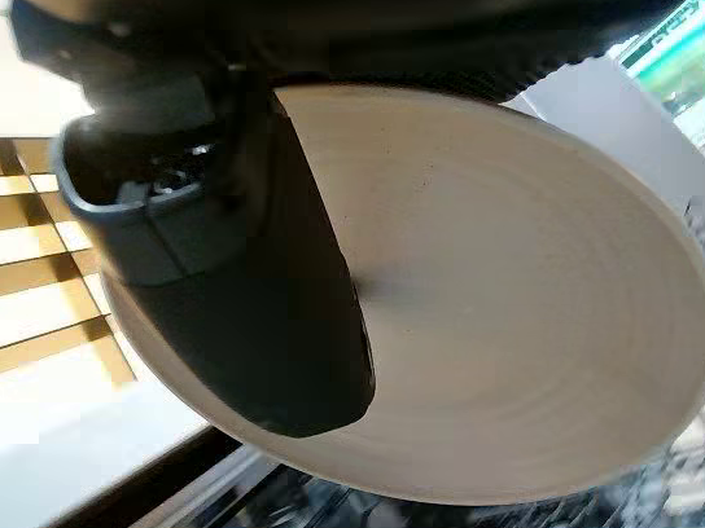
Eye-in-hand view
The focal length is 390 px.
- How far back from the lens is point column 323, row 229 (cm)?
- 8.0 cm
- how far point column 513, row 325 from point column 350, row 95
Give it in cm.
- 9.6 cm
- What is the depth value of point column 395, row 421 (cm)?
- 18.7 cm
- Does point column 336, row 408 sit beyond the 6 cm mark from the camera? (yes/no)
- yes
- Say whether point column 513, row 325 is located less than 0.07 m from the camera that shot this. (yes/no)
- no
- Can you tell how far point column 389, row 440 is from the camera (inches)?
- 7.5 in
